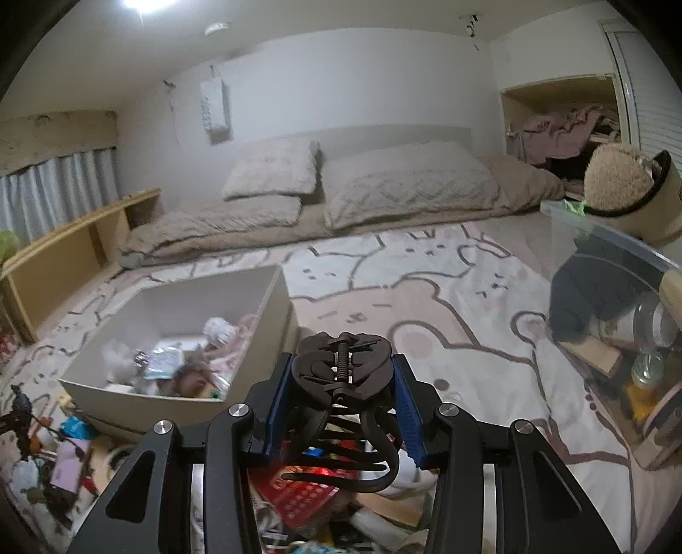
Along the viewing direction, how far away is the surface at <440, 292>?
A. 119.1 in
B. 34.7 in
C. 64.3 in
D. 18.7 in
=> D. 18.7 in
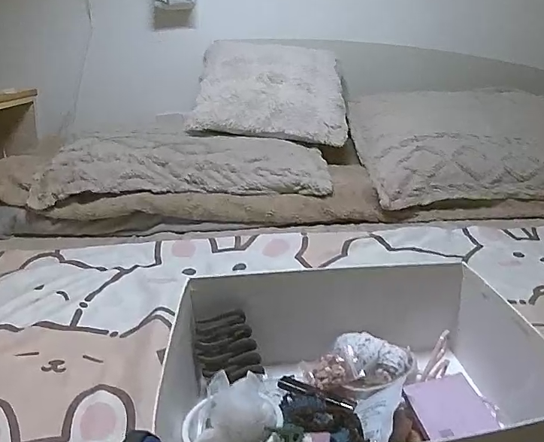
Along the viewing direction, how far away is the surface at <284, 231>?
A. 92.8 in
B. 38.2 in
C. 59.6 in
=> B. 38.2 in
